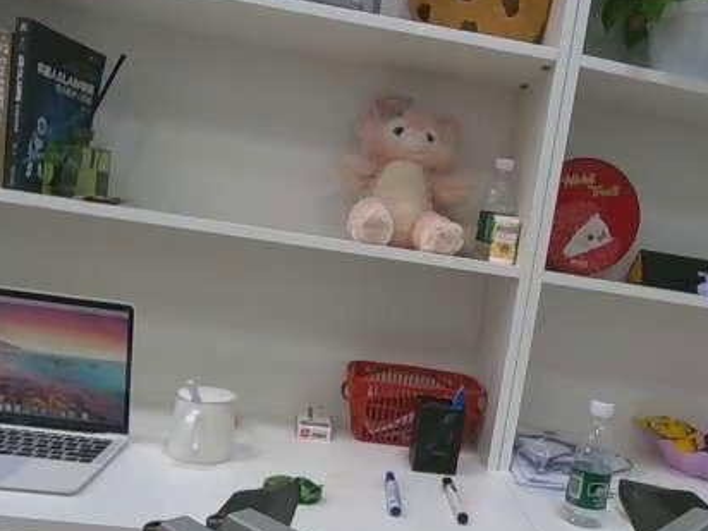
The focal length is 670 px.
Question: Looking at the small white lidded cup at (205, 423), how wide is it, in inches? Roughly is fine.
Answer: 3in wide.

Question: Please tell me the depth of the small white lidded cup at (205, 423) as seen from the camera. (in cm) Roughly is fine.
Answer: The camera is 95cm from the small white lidded cup at (205, 423).

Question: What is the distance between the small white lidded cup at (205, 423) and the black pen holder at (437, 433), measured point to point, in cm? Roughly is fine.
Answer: Estimated: 35cm.

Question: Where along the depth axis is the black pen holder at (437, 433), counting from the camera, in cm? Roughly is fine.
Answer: I'd estimate 107cm.

